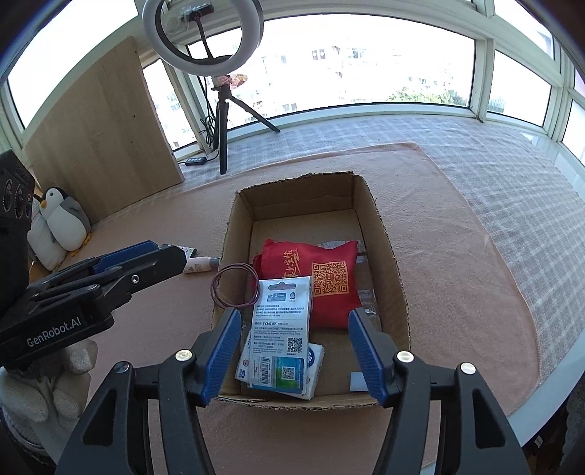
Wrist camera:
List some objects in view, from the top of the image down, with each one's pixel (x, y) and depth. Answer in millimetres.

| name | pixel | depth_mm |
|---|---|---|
| black tripod | [220, 138] | 421 |
| cardboard box | [315, 209] | 325 |
| white tube | [199, 264] | 301 |
| red fabric pouch | [335, 294] | 210 |
| white blue package | [279, 331] | 196 |
| white blue package | [316, 354] | 191 |

